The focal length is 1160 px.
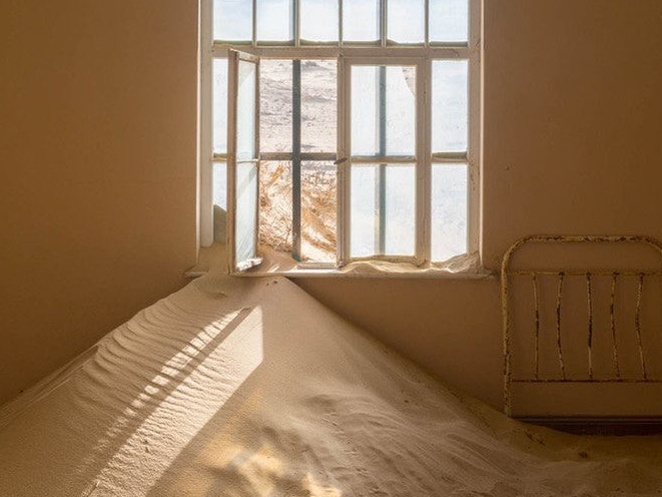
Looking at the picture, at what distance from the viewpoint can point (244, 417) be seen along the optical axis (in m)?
4.74

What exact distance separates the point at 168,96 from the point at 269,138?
597 millimetres

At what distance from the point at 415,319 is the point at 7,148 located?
232 centimetres

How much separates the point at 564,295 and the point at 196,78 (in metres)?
2.23

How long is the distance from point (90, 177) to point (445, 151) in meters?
1.89

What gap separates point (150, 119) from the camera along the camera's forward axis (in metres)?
6.11

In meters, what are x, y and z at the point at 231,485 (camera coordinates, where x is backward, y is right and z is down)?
(-4.34, -0.38, 0.90)

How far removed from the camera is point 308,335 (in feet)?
18.0

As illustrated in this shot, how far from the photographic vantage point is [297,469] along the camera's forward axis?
447cm

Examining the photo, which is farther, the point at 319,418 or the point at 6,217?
the point at 6,217

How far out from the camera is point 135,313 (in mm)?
6083

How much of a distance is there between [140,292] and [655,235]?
2.73 metres

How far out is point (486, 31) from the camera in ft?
19.9

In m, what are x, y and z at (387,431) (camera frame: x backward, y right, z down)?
(-4.82, 0.24, 0.77)

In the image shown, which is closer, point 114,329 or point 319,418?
point 319,418

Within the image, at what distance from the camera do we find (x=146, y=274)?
6116 mm

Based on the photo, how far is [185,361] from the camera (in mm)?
5089

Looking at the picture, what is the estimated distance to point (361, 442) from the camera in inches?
185

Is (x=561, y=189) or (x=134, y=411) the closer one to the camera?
(x=134, y=411)

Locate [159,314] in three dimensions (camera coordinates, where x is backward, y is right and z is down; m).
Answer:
(-5.54, -0.82, 0.32)

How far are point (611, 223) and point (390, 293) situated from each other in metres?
1.22
